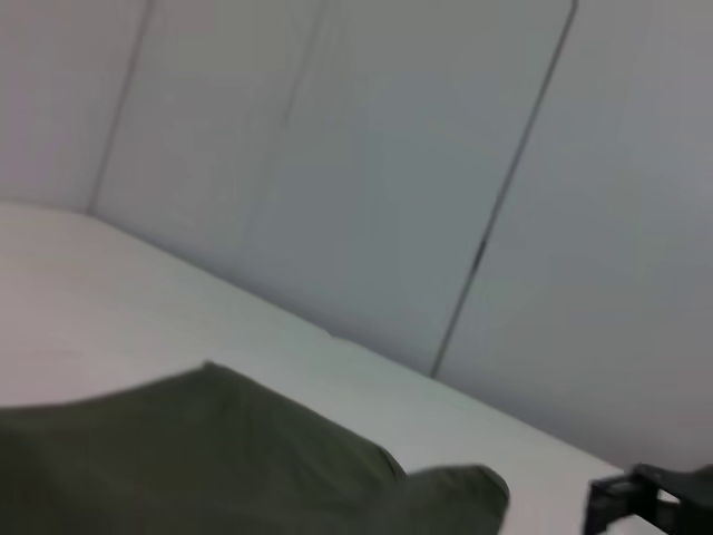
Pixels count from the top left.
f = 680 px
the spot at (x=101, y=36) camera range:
1.128 m.
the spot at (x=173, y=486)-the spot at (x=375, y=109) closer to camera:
The spot at (x=173, y=486).
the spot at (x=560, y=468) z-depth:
0.713 m.
